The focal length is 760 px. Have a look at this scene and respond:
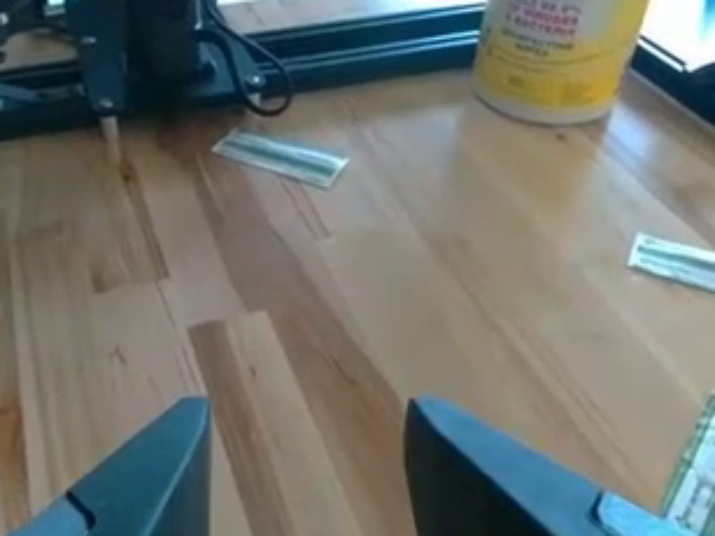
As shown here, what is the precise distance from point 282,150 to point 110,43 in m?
0.163

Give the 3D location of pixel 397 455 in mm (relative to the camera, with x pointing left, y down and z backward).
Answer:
(-17, 84, -342)

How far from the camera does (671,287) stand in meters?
0.443

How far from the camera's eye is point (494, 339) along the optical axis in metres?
0.402

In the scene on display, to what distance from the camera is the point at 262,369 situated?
1.222 feet

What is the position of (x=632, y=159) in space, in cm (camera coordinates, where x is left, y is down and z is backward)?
(-18.2, -7.2, -54.2)

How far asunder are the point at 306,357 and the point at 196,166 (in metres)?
0.186

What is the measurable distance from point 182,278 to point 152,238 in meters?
0.041

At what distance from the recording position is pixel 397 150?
53.2cm

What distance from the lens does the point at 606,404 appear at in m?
0.376

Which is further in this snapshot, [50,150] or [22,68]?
[22,68]

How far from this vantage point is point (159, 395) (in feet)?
1.160

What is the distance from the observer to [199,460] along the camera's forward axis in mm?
86

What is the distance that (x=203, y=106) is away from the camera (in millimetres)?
548

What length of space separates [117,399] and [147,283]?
0.084m

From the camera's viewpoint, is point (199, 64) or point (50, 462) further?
point (199, 64)

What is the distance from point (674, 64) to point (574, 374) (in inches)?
13.00

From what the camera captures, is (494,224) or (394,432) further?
(494,224)

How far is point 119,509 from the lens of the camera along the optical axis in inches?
2.65

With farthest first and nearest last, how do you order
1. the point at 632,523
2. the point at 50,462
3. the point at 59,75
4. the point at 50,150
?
1. the point at 59,75
2. the point at 50,150
3. the point at 50,462
4. the point at 632,523

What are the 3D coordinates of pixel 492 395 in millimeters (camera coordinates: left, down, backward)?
(-63, 61, -373)

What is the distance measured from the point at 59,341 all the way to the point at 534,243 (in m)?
0.278

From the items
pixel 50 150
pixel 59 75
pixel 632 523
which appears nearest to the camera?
pixel 632 523
